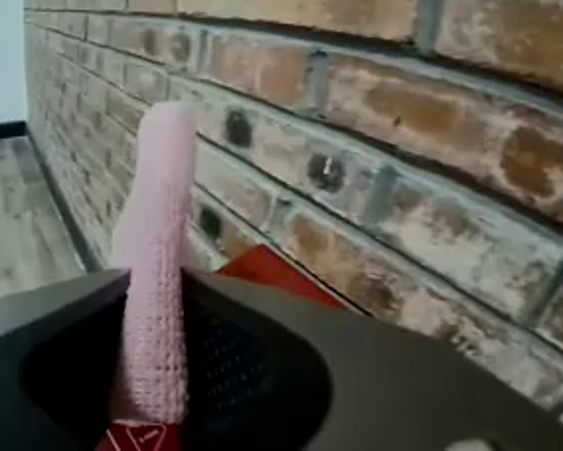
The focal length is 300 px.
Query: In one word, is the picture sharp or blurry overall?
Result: Blurry
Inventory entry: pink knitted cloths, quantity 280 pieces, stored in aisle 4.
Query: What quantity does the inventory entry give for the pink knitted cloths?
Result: 280 pieces
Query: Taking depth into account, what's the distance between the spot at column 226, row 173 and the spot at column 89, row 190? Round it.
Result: Roughly 49 cm
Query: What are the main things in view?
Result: Brick wall, pink fabric item, dark gripper, red object, floor
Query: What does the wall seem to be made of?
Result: The wall seems to be made of brick, or a covering that looks like brick.
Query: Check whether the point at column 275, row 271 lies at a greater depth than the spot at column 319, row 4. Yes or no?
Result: Yes
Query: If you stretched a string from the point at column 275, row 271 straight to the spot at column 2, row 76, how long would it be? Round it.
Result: Roughly 167 cm
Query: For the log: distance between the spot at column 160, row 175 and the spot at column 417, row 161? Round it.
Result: Roughly 15 cm
